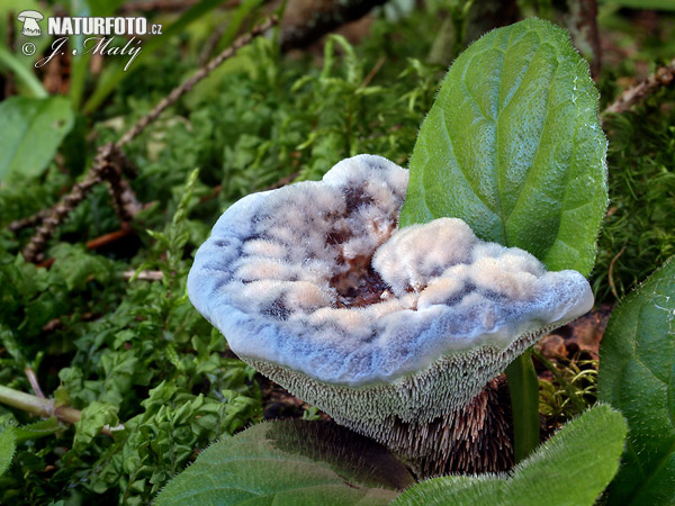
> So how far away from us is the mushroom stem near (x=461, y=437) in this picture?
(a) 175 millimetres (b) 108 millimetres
a
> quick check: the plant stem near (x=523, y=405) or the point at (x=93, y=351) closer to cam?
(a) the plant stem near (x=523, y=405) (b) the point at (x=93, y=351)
a
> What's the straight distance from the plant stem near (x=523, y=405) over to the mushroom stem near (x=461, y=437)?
13 millimetres
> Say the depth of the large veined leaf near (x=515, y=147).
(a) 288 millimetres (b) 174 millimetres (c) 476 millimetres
b
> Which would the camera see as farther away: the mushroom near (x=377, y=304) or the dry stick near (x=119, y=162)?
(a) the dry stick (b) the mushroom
a
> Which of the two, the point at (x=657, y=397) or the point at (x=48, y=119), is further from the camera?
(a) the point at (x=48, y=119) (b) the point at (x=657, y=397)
a
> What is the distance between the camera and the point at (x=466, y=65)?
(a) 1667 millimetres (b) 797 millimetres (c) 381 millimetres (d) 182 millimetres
d
